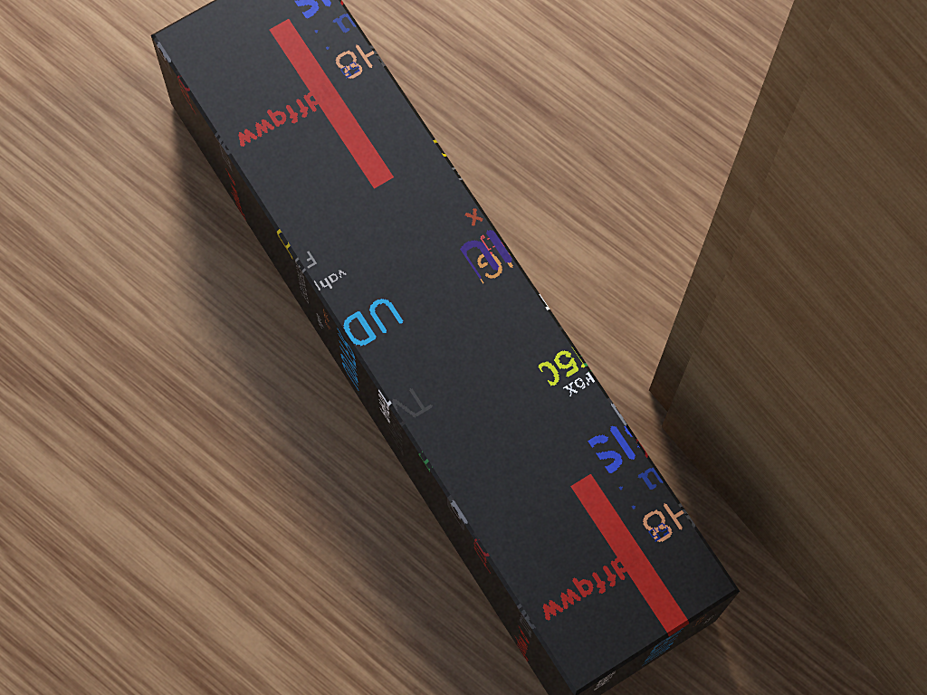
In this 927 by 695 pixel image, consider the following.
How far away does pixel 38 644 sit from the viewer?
1.547 ft

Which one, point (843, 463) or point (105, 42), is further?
point (105, 42)

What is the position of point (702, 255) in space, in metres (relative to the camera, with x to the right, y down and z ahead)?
(0.046, -0.018, 0.397)

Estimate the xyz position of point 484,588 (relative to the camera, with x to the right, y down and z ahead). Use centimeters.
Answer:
(0.5, 5.5, 46.9)

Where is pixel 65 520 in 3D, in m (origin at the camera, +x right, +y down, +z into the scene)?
(-0.093, 0.040, 0.480)

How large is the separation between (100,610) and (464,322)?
0.356 ft

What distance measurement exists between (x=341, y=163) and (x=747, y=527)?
0.127 meters

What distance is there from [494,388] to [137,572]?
0.097 m

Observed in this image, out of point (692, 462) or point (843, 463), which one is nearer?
point (843, 463)

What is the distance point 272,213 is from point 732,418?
0.366ft

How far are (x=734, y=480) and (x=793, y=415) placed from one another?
6.6 cm

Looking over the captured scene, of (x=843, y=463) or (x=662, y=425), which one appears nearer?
(x=843, y=463)

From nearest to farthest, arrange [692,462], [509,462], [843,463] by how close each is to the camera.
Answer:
[843,463]
[509,462]
[692,462]

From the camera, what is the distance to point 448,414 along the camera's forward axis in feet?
1.466

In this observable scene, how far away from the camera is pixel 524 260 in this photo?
0.500 meters

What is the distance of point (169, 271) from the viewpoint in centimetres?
49.8

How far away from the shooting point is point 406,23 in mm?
518

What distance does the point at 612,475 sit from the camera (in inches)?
17.45

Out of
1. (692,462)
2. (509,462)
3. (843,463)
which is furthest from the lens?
(692,462)

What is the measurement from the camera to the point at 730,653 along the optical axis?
18.63 inches

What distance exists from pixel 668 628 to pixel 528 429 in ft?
0.171

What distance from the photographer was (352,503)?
48.2 cm

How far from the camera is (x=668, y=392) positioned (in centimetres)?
47.8
